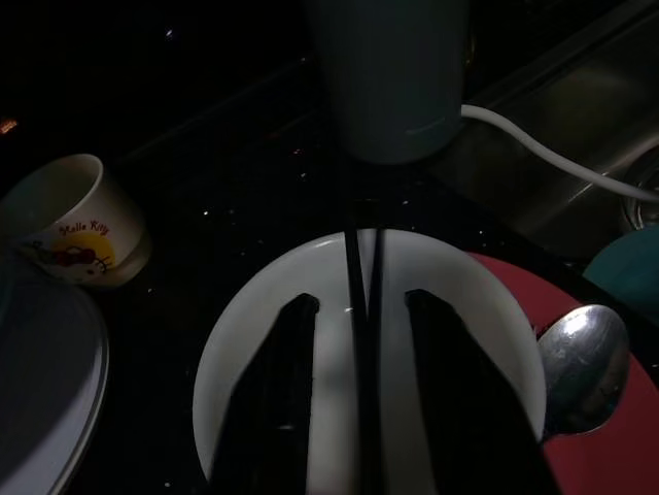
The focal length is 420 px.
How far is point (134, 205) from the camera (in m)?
0.324
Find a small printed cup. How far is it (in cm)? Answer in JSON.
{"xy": [65, 222], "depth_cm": 26.6}
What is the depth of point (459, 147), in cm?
38.3
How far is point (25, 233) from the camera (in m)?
0.282
